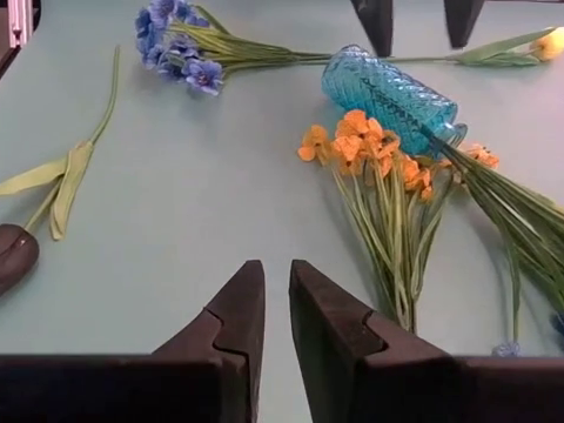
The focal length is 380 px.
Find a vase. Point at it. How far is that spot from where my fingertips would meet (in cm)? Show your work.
Where the fingertips would meet: at (279, 277), depth ~ 10.9 cm
Vase: at (368, 86), depth ~ 33.9 cm
Forward = object depth - fingertip depth = 33.9 - 10.9 = 23.0 cm
Right of the fingertips ~ 10.2 cm
Down from the fingertips ~ -13.1 cm
Total distance = sqrt(forward**2 + right**2 + down**2) = sqrt(23.0**2 + 10.2**2 + (-13.1)**2) = 28.4 cm
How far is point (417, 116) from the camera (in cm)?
31.3
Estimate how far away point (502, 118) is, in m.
0.382
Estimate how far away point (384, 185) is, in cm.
28.9
